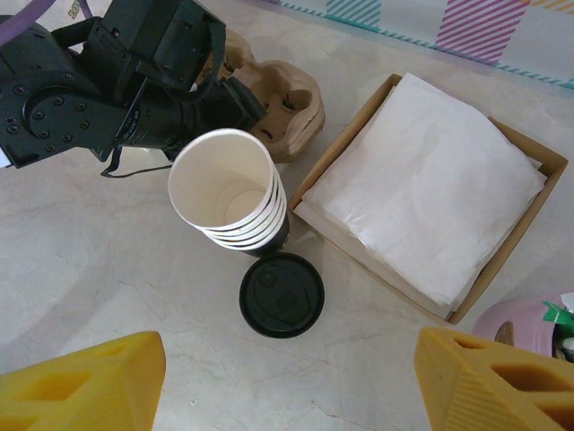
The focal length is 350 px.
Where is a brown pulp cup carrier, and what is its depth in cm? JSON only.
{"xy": [285, 98], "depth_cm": 43.3}
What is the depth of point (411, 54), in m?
0.50
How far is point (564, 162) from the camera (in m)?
0.36
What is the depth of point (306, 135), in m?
0.41
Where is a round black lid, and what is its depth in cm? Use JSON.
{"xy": [282, 294], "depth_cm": 35.6}
